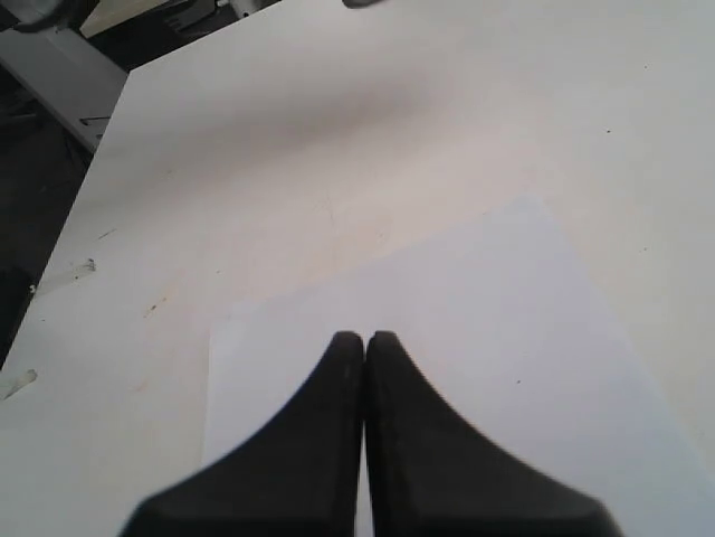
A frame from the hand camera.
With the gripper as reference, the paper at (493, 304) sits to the right.
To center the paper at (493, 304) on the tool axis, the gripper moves 7.4 cm to the right and 6.1 cm down.
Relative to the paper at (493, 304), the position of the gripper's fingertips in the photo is lower.
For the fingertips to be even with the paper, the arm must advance 16.8 cm.
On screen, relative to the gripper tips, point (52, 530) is lower.
